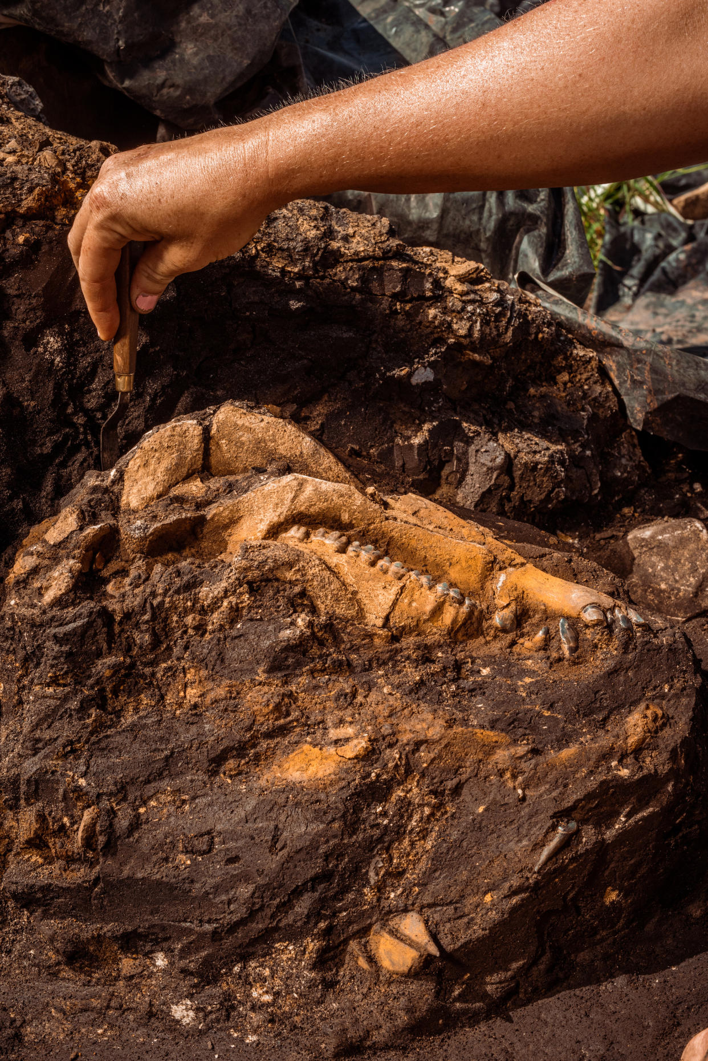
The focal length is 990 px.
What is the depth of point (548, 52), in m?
0.435
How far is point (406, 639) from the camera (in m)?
0.491
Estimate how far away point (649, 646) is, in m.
0.493
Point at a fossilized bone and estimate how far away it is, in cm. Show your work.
Pixel: (341, 539)
Opposite edges: (121, 467), (647, 628)
Size in the image = sqrt((647 - 121)**2 + (628 - 467)**2) = 550 px
Real size ~ 28.5 cm
Distance = focal length * real size / size in the image = 990 * 28.5 / 550 = 51.3 cm
